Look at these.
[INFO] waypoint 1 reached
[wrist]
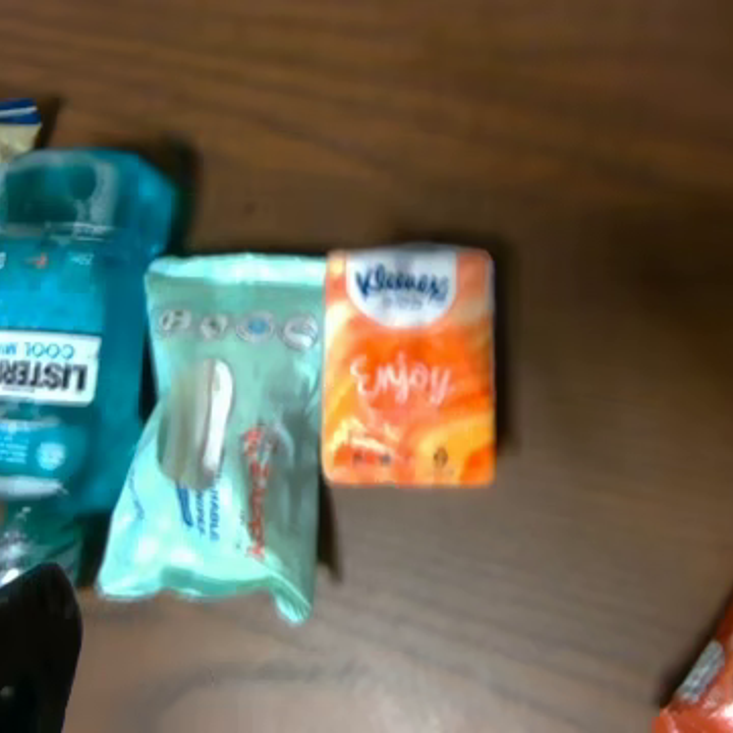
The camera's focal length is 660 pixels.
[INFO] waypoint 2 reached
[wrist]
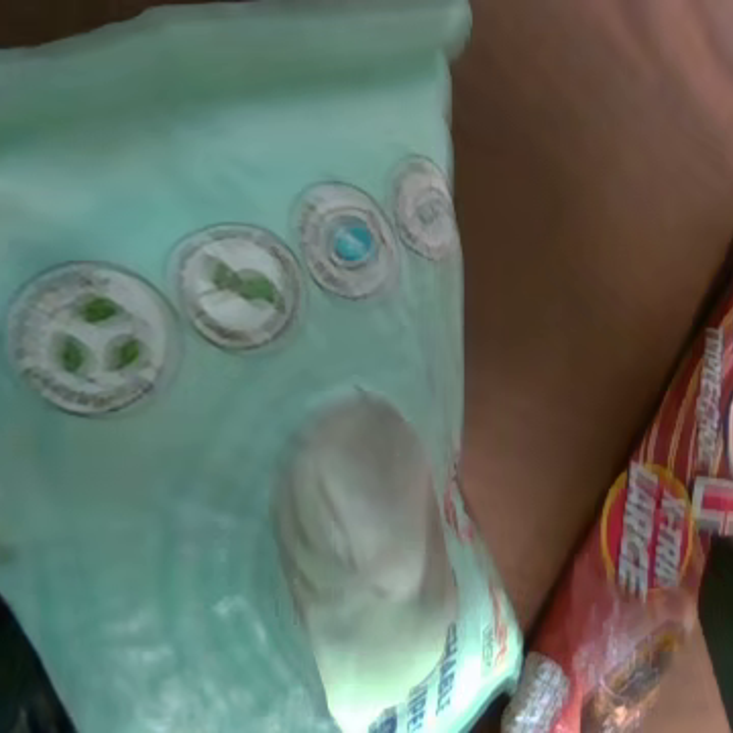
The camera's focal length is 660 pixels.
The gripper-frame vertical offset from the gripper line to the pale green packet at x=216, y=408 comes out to 4 cm up.
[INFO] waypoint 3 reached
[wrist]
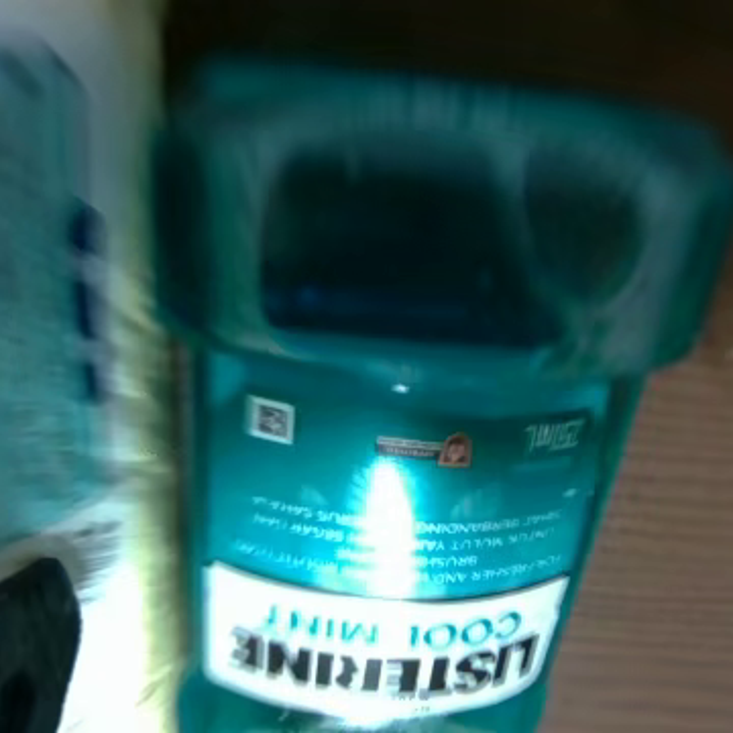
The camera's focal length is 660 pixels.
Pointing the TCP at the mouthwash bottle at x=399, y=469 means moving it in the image up.
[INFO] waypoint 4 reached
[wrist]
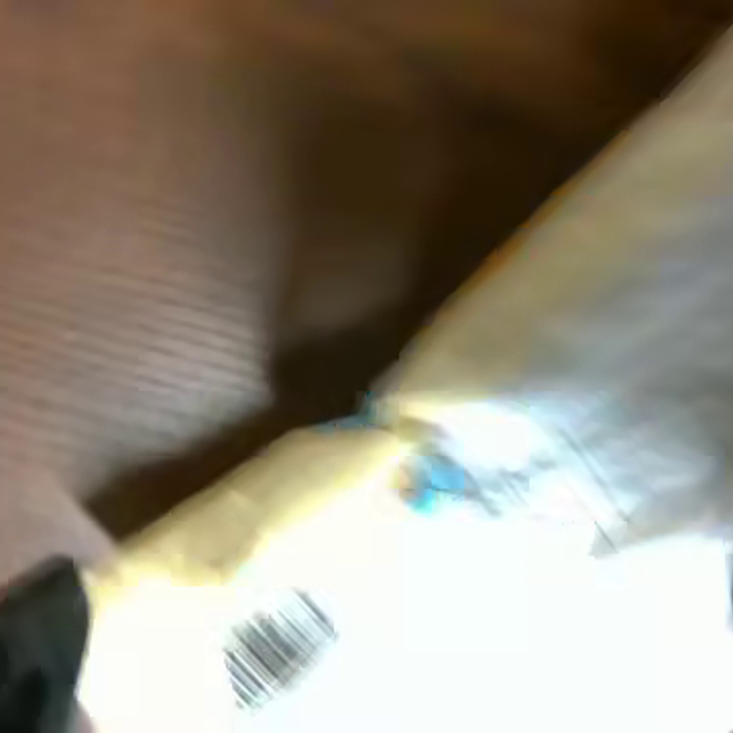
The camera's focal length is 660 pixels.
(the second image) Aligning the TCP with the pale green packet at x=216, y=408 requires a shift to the left.
